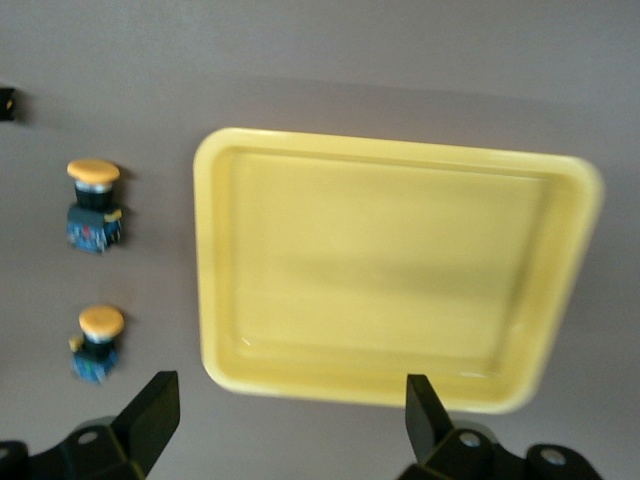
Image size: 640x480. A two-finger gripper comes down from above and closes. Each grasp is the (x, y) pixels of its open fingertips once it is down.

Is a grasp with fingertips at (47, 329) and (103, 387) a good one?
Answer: No

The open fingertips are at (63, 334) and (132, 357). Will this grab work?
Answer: Yes

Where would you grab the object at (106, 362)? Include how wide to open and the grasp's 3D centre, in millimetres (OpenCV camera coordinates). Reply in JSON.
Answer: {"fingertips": [[70, 329], [126, 347]], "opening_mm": 62, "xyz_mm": [-239, 104, 410]}

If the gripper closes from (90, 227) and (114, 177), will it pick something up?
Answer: No

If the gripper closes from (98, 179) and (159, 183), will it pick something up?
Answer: No

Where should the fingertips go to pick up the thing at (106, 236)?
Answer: [[71, 196], [133, 209]]

